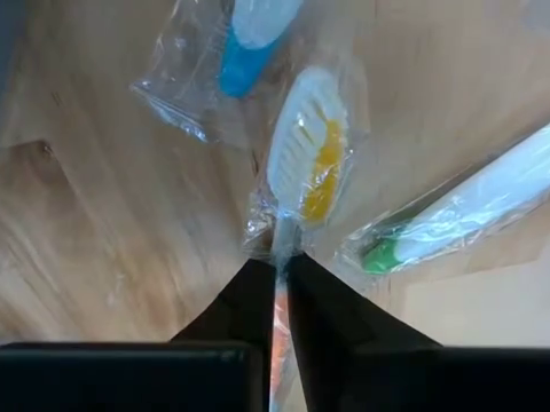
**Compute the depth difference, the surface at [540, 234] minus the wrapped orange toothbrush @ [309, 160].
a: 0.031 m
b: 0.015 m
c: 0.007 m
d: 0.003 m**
a

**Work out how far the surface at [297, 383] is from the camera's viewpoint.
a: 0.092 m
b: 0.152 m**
b

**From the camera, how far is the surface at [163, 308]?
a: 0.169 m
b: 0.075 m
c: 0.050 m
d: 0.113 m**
d

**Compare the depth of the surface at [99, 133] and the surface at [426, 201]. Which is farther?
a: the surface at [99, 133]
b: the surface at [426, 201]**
b

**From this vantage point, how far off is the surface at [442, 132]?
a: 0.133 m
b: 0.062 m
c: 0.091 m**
c

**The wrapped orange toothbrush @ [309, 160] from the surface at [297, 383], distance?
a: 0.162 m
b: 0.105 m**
b

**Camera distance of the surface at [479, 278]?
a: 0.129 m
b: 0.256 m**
a

